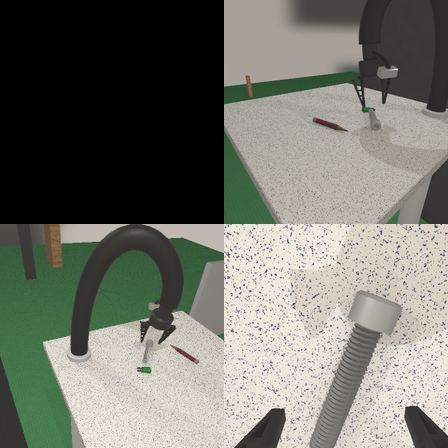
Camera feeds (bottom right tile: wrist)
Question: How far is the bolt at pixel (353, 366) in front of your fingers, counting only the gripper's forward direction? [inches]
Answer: About 1.4 inches, forward only.

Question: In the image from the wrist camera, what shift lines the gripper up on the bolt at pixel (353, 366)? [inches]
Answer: Slide 0.2 inches to the right and 0.3 inches up.

